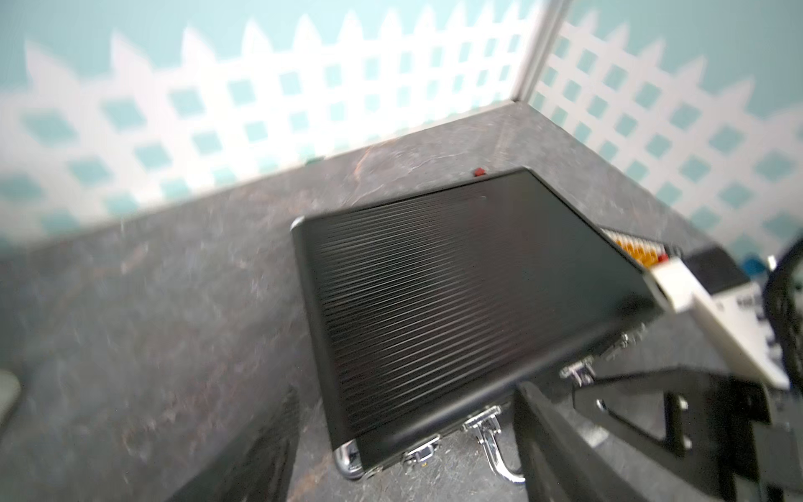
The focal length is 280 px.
The end effector points straight at the chrome latch at 475,422 after shifting 5.1 cm to the right and 11.7 cm down.
The fingertips would draw level with the larger black ribbed case at 464,285 after a forward move of 14.1 cm.
To grasp the larger black ribbed case at 464,285, the jaws have to slide right.
Measured along the approach axis, the fingertips are short of the chrome latch at 475,422 by 6.7 cm.
